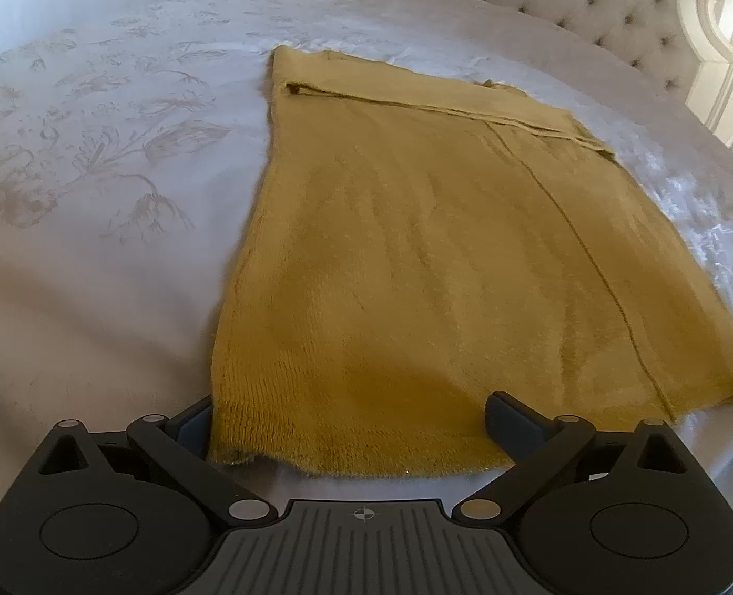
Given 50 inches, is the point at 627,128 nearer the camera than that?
Yes.
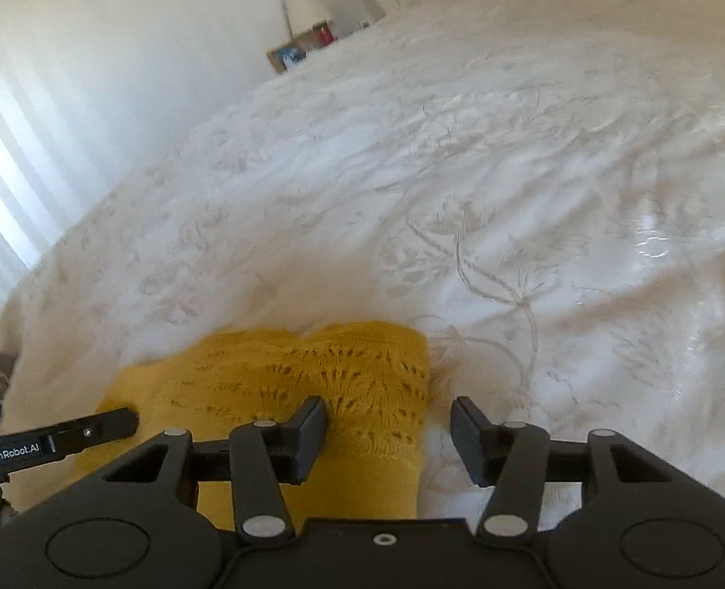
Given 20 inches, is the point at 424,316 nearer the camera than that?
Yes.
